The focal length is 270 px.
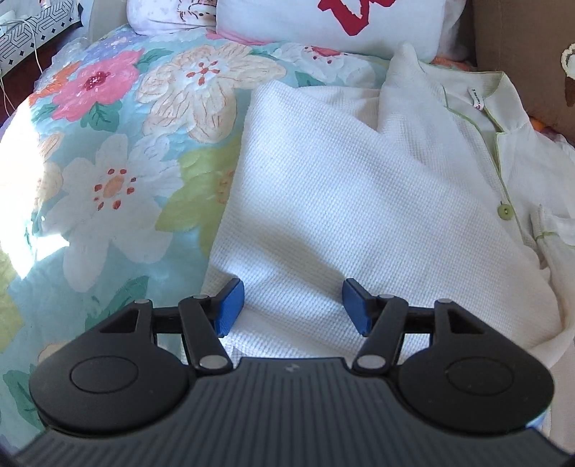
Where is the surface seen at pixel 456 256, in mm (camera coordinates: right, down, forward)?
(110, 23, 152)

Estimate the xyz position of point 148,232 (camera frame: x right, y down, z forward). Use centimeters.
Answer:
(-10.3, 0.8, 17.6)

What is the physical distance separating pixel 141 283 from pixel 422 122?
0.260 meters

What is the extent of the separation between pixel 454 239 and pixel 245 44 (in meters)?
0.341

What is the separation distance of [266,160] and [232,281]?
8.7 cm

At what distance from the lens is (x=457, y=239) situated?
157 mm

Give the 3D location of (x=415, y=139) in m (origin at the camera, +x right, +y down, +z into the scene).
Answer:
(0.105, -0.069, 0.199)

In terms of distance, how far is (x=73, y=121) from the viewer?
0.726 ft

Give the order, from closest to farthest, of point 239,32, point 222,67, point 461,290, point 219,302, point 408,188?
point 219,302
point 461,290
point 408,188
point 222,67
point 239,32

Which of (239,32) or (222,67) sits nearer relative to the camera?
(222,67)

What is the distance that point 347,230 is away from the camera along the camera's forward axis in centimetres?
16.5

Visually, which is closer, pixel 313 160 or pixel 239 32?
pixel 313 160

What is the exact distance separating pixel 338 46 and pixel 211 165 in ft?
0.785

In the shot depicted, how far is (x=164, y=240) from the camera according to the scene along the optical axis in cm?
17.4

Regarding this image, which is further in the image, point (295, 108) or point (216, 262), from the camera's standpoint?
point (295, 108)

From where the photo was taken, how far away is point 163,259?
16.7 centimetres

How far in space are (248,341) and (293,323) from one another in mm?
27

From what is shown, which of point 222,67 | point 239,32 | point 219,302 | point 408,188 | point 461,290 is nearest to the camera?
point 219,302

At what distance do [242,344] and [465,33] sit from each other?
533mm

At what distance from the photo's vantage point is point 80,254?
156mm

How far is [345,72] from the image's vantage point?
26.7cm

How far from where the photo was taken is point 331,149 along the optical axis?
184mm

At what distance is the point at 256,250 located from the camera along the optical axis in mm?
157
